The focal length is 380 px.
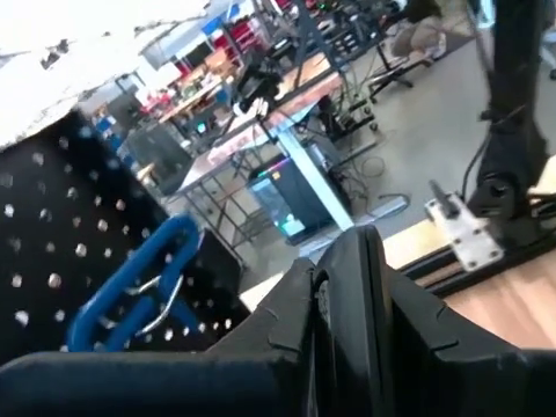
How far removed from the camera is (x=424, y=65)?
11.816 ft

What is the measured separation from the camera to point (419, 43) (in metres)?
3.46

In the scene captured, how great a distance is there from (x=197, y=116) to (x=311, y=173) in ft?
8.64

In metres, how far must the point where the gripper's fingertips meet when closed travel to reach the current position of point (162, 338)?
0.17

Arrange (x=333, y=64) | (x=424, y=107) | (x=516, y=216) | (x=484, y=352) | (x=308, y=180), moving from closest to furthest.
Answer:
(x=484, y=352) < (x=516, y=216) < (x=333, y=64) < (x=308, y=180) < (x=424, y=107)

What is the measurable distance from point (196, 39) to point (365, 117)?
218.4cm

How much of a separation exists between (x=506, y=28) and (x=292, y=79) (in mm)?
1798

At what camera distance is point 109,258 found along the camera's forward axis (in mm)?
230

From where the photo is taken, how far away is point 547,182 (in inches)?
20.60

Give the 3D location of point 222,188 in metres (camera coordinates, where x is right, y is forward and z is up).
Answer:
(-0.492, 3.480, 0.184)

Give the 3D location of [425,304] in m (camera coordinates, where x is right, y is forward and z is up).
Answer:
(0.030, 0.074, -0.019)

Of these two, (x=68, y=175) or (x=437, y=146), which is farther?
(x=437, y=146)

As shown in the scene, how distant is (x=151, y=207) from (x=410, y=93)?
11.395 feet

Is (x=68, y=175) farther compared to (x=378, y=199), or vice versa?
(x=378, y=199)

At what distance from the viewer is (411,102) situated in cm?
313.8

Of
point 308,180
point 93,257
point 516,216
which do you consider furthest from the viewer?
point 308,180

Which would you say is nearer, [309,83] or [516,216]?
[516,216]

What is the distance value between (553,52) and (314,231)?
2096mm

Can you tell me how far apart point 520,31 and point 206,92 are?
423.4 cm

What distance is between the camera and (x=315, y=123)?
2447 mm

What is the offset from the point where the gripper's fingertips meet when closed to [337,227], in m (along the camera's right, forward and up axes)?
(0.355, 2.212, -0.099)

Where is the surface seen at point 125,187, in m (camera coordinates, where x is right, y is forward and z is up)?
(-0.101, 0.260, 0.014)

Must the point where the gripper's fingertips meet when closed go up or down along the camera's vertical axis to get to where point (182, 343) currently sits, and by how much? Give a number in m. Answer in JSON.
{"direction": "down", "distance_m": 0.069}

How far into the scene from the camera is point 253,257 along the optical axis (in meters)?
2.71

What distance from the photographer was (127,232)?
25.2 centimetres

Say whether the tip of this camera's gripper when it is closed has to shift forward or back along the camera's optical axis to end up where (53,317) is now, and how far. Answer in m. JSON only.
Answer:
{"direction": "forward", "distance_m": 0.078}

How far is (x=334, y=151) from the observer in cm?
261.3
